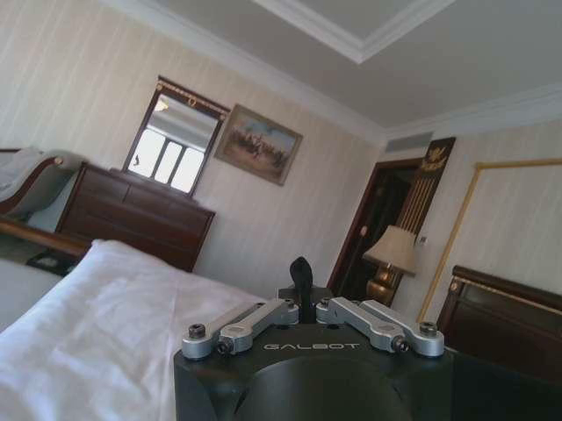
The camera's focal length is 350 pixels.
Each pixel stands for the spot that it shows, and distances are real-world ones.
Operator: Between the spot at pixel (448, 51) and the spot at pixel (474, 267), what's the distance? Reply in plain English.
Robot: As the crow flies, the spot at pixel (448, 51) to the spot at pixel (474, 267) is 1.47 meters.
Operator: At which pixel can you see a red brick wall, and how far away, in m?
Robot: I can't tell, because I don't see any red brick wall.
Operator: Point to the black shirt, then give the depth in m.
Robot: I can't spot any black shirt.
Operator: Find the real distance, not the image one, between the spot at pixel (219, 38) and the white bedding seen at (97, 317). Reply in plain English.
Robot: The straight-line distance between the spot at pixel (219, 38) and the white bedding seen at (97, 317) is 3.25 meters.
